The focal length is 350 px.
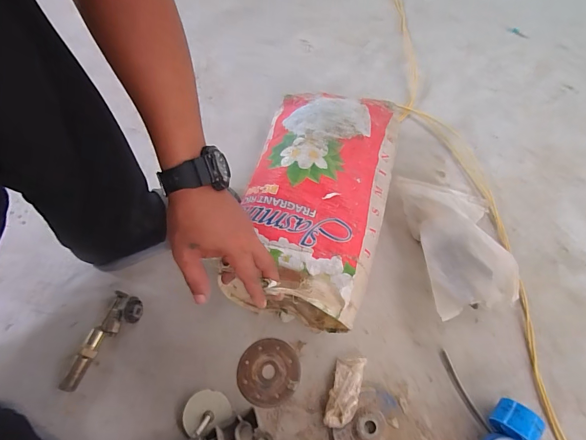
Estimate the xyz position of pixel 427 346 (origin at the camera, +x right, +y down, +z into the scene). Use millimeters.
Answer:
(201, 188, 513)

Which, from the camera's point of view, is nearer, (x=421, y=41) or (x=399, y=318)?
(x=399, y=318)

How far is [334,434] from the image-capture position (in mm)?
462

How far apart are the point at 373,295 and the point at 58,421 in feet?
1.633

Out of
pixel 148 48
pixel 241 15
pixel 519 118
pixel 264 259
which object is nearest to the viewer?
pixel 148 48

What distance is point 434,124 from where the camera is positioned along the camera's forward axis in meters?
0.681

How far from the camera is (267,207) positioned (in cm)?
50.0

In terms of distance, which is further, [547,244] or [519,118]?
[519,118]

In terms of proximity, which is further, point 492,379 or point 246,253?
point 492,379

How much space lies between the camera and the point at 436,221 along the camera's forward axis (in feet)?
1.807

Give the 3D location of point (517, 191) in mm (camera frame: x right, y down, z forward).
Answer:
(402, -50, 615)

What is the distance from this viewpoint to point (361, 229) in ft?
1.645

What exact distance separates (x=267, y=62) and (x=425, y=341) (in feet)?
2.265

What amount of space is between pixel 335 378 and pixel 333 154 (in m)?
0.329

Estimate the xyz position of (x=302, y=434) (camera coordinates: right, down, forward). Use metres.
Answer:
(0.013, 0.294, 0.475)

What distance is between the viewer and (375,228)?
0.519m

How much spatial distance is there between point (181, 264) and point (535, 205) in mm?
595

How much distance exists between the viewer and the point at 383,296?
544 mm

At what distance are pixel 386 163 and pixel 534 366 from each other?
1.232 feet

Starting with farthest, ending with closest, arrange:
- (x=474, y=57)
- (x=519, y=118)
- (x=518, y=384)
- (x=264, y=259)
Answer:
(x=474, y=57), (x=519, y=118), (x=518, y=384), (x=264, y=259)

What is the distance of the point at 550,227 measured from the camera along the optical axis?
58.2cm

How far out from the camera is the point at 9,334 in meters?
0.584

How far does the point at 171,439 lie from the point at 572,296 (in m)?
0.634
